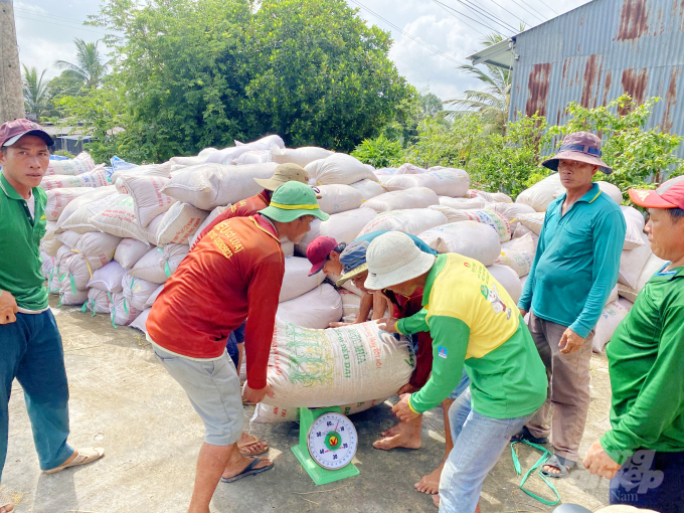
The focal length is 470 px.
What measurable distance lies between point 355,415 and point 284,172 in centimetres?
163

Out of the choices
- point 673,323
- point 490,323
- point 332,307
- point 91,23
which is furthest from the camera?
point 91,23

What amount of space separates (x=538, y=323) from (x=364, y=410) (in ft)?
3.93

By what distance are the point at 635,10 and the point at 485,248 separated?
24.9 feet

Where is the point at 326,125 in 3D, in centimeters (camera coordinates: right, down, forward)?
(-37, -308, 1110)

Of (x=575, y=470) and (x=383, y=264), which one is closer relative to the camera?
(x=383, y=264)

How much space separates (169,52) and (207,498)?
32.1ft

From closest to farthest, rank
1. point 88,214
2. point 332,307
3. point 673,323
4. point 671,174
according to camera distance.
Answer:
point 673,323, point 332,307, point 88,214, point 671,174

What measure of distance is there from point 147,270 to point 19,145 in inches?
80.7

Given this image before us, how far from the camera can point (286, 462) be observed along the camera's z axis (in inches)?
101

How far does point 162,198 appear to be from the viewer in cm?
409

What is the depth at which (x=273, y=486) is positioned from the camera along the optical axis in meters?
2.39

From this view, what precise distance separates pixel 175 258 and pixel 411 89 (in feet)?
31.0

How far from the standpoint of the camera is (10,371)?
2.18 meters

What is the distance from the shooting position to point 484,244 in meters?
3.37

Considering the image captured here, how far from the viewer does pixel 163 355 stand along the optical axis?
1.98 meters

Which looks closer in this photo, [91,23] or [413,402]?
[413,402]

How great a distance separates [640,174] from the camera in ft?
17.4

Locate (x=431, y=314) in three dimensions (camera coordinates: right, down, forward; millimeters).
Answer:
(315, 205, 1676)

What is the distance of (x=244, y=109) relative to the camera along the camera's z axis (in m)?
10.6

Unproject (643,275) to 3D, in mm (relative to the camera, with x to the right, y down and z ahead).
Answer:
(2644, 163, 4152)

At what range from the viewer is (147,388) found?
330 centimetres

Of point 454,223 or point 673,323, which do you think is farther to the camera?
point 454,223
